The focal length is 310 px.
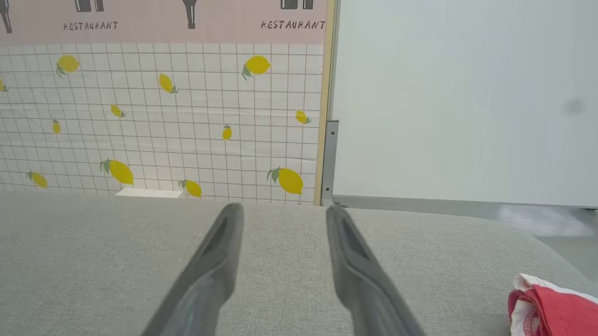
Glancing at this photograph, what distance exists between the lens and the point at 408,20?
0.96 metres

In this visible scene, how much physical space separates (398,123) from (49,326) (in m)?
1.03

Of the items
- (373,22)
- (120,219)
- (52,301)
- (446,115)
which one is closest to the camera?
(52,301)

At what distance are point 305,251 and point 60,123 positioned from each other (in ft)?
3.38

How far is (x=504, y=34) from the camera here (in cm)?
97.0

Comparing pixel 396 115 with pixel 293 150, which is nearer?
pixel 293 150

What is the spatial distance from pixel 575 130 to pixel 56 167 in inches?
69.48

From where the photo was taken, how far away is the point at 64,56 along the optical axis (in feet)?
2.95

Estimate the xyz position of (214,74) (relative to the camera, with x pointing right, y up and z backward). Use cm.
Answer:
(-24.4, 27.4, -90.5)

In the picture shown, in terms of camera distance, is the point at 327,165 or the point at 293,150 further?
the point at 327,165

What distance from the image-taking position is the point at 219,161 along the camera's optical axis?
997 millimetres

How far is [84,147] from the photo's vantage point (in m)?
1.00

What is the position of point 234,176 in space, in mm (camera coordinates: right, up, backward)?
(-211, -28, -1013)

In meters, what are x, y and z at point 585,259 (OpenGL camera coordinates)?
(0.886, -0.282, -0.987)

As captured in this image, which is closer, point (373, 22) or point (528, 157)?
point (373, 22)

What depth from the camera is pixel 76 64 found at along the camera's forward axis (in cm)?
90.7

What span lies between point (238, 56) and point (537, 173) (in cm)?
106.9

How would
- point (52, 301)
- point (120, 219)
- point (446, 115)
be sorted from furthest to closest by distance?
point (446, 115), point (120, 219), point (52, 301)

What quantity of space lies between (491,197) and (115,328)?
1.24m

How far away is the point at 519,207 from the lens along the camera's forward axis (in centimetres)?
116.8

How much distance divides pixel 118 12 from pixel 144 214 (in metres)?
0.71

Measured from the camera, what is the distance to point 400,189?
115.7 centimetres

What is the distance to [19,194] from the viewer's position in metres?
0.51
